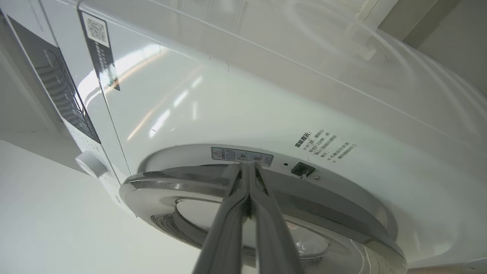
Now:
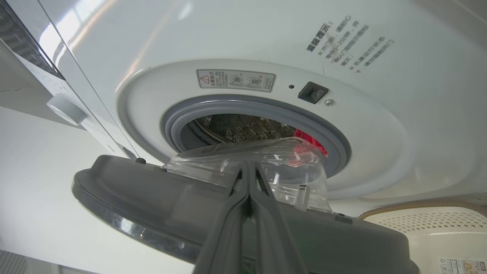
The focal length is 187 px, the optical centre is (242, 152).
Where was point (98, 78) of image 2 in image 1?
[130, 146]
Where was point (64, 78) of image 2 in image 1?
[100, 142]
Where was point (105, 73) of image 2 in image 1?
[137, 144]
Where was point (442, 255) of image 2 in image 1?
out of view
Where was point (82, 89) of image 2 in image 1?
[113, 152]
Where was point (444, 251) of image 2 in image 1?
out of view
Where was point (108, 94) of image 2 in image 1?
[134, 158]
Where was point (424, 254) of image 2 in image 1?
out of view
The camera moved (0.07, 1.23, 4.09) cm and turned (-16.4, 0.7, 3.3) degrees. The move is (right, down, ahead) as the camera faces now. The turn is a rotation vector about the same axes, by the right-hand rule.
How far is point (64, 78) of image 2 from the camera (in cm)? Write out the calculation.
Match in image 1: (100, 142)
Lens distortion: too large to triangulate
Depth by eye ≈ 22.6 cm
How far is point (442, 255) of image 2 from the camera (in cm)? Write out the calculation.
Match in image 1: out of view, so can't triangulate
Depth by eye ≈ 39.3 cm
